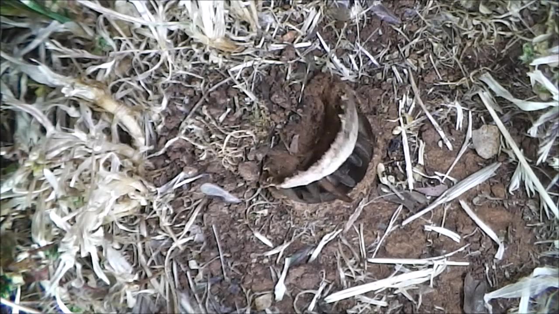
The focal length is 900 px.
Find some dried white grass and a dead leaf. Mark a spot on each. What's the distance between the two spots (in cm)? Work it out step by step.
Dried white grass: pixel (389, 282), depth ≈ 24.8 cm
Dead leaf: pixel (407, 196), depth ≈ 24.9 cm
Difference in the image plane ≈ 2.5 cm
Depth difference = 24.9 - 24.8 = 0.1 cm
Straight-line distance = √(difference in the image plane² + depth difference²) = √(2.5² + 0.1²) = 2.5 cm
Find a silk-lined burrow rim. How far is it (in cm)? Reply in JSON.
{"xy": [325, 146], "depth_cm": 24.5}
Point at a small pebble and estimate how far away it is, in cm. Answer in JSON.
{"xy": [486, 141], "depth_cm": 24.9}
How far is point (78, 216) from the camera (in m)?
0.23
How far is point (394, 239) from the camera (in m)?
0.25
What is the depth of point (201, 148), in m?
0.24
